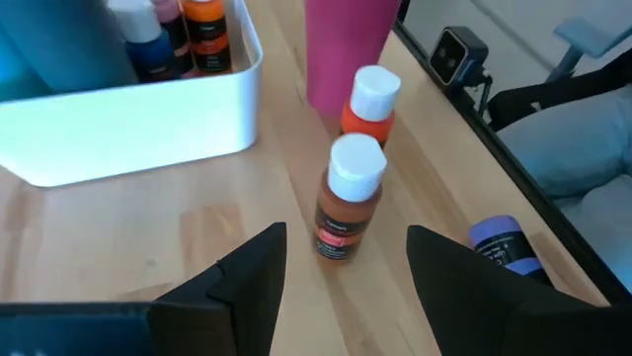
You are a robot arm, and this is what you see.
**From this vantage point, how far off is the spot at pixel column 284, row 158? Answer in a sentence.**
The estimated depth of the spot at pixel column 284, row 158 from the camera is 270 mm.

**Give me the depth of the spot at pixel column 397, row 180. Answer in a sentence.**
In this image, the depth of the spot at pixel column 397, row 180 is roughly 266 mm.

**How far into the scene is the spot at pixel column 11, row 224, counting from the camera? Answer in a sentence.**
From the viewpoint of this photo, the spot at pixel column 11, row 224 is 216 mm away.

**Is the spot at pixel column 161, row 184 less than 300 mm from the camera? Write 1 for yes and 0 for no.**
1

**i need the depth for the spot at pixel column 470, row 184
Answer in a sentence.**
The camera sees the spot at pixel column 470, row 184 at a depth of 270 mm.

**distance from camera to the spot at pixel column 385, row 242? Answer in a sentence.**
Seen from the camera, the spot at pixel column 385, row 242 lies at a depth of 232 mm.

